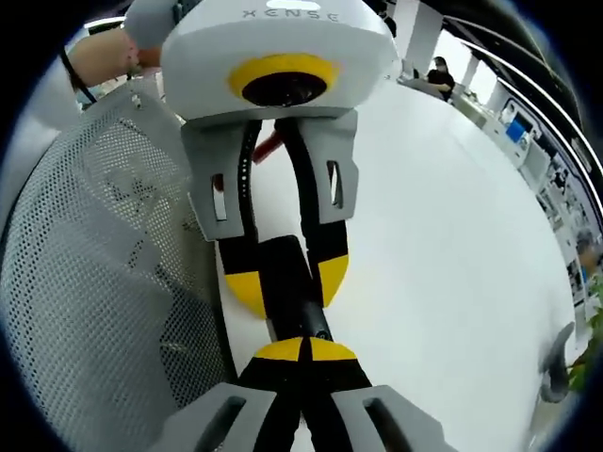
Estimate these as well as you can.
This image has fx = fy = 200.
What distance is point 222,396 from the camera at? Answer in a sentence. I'd say 4.4 cm.
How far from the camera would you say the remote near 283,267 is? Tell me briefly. About 14.3 cm from the camera.
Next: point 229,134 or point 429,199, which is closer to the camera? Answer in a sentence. Point 229,134 is the nearer one.
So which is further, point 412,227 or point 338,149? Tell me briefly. Looks like point 412,227.
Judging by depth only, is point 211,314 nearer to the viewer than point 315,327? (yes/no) no
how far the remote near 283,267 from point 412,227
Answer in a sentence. I'd say 14.9 cm.
